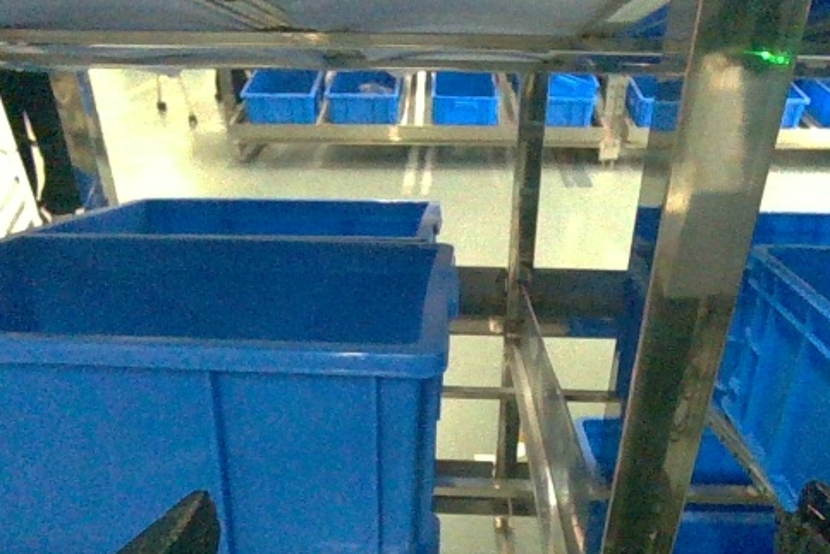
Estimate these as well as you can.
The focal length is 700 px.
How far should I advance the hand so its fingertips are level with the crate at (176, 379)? roughly 10.7 inches
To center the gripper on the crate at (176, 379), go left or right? left
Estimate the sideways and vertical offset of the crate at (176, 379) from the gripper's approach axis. 6.7 inches left, 6.3 inches down
